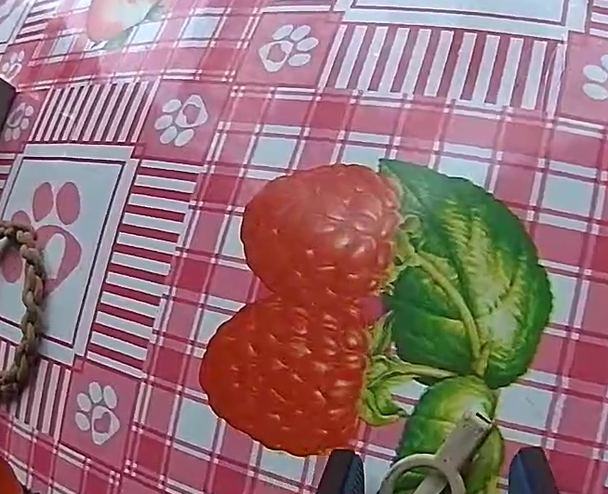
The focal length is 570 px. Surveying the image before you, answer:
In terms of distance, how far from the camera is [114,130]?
0.195 meters

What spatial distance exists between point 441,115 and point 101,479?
0.146 m

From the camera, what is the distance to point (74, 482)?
0.537ft

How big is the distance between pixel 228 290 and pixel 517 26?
0.363 ft

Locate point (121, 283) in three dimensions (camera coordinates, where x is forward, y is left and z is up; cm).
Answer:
(17.5, 5.8, -1.0)

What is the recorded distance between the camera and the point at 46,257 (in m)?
0.192

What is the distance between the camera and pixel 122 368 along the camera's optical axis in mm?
166

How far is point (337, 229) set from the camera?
15.0 cm

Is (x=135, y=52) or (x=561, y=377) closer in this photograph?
(x=561, y=377)

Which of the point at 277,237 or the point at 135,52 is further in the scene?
the point at 135,52

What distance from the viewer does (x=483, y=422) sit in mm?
121

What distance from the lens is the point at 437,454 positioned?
12.0cm

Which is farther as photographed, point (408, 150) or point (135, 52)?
point (135, 52)

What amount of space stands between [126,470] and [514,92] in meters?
0.154

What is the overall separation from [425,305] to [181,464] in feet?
0.264

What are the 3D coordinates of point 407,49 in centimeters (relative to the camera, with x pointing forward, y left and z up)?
(15.9, -2.8, 5.8)

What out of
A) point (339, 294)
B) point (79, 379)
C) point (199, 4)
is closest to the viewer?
point (339, 294)

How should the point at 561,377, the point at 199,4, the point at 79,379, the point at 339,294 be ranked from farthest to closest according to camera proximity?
1. the point at 199,4
2. the point at 79,379
3. the point at 339,294
4. the point at 561,377

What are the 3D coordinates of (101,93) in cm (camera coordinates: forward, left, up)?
(20.5, 7.9, 5.9)

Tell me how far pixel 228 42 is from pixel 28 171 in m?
0.096

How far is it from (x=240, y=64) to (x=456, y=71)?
0.071 m

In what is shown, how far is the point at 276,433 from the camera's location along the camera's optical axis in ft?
0.463

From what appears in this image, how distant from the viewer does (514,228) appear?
0.434ft
